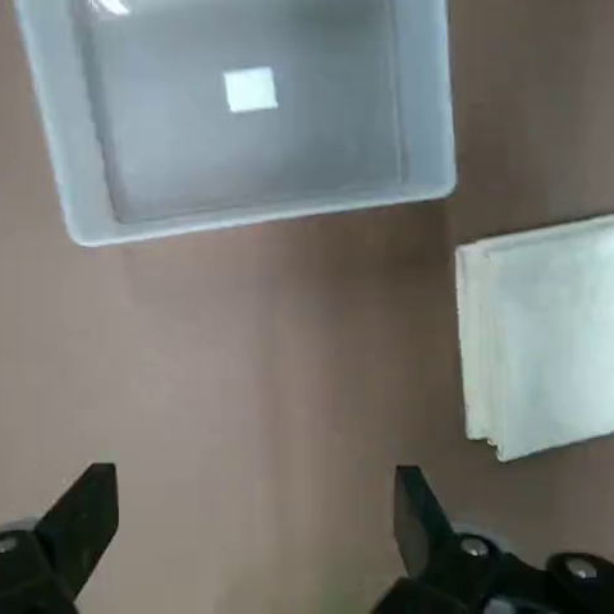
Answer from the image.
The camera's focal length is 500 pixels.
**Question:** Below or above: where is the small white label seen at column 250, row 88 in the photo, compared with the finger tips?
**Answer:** above

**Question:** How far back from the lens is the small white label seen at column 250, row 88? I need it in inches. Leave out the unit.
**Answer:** 18.7

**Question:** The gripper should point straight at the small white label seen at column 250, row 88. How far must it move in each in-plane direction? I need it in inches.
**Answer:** left: 1.2, up: 8.8

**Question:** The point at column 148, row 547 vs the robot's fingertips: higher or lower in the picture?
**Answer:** lower

